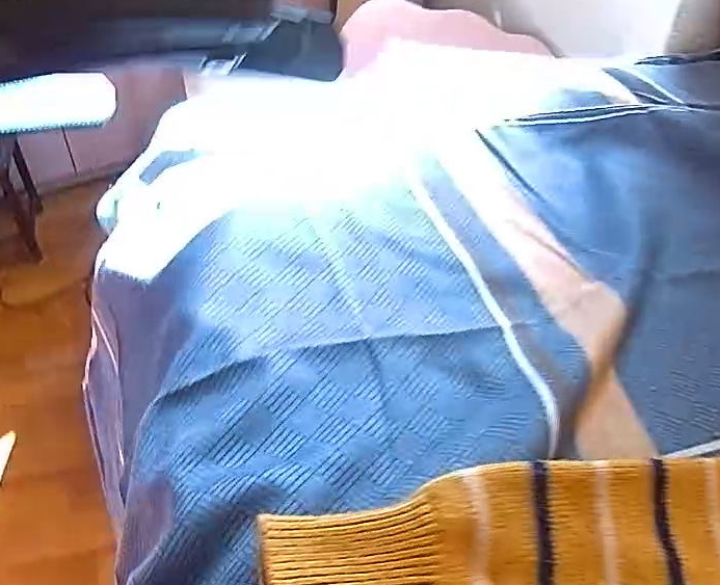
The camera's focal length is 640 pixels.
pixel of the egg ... No egg in this image.
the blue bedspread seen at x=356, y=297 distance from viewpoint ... 21.4cm.
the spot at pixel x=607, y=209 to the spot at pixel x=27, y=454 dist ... 108.3cm.
